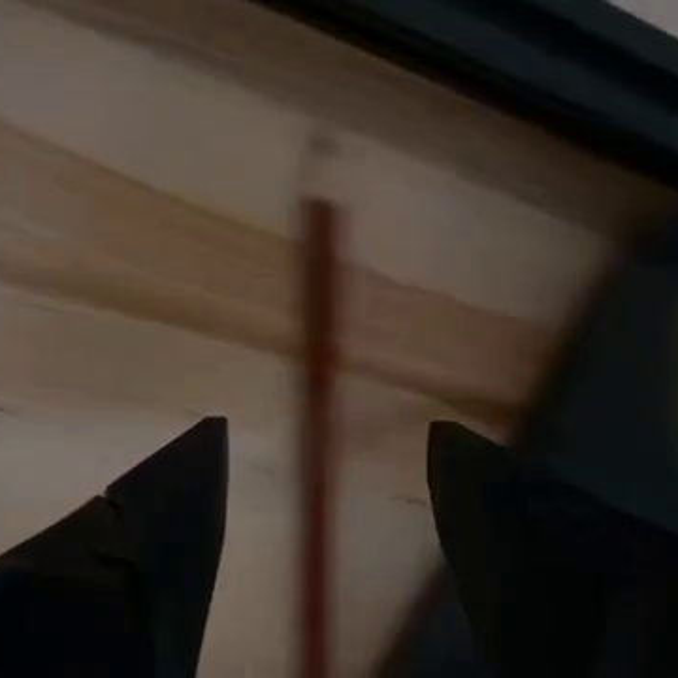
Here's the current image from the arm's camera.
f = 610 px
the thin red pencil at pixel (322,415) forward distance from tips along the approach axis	0.032 m.
